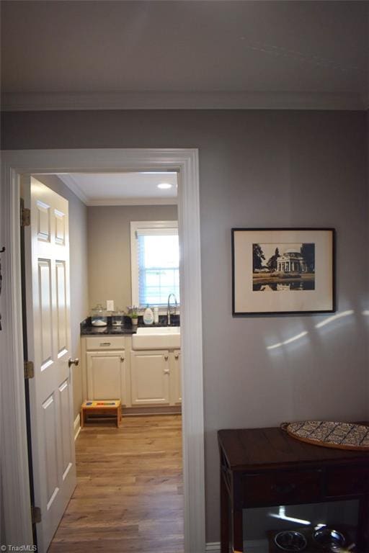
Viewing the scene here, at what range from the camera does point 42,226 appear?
7.11ft

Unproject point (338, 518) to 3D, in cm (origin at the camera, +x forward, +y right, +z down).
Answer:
(199, 88, 138)

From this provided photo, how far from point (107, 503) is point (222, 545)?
1.01 metres

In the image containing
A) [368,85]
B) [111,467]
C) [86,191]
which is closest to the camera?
[368,85]

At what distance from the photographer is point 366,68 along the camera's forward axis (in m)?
1.66

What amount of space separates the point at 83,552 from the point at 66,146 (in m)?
2.32

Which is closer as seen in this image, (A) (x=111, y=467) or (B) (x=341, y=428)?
(B) (x=341, y=428)

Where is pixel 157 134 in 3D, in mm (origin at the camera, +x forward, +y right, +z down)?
(1889, -146, -769)

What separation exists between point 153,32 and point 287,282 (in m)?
1.34

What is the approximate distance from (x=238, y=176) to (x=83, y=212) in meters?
2.83

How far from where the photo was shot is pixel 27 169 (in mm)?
1871

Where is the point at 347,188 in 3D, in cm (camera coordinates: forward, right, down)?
(196, 91, -50)

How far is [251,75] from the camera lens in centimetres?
171

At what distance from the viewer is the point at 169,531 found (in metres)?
2.22

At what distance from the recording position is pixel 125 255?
4559mm

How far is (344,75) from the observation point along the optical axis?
1.73 m

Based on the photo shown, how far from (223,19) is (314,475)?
77.0 inches

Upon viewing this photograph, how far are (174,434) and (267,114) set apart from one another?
3.02m

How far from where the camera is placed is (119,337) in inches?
153

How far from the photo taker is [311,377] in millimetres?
1968

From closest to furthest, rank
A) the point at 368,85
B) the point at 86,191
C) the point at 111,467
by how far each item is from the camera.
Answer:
the point at 368,85 → the point at 111,467 → the point at 86,191
